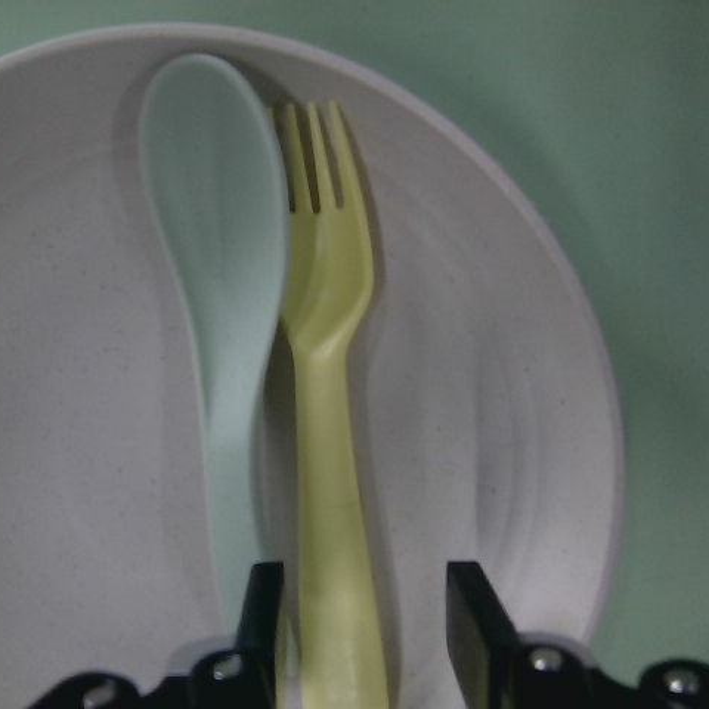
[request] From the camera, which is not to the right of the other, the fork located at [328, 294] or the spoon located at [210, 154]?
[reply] the spoon
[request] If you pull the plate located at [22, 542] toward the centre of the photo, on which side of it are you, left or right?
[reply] right
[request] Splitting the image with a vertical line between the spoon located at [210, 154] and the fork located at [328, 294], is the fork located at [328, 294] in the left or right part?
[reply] right
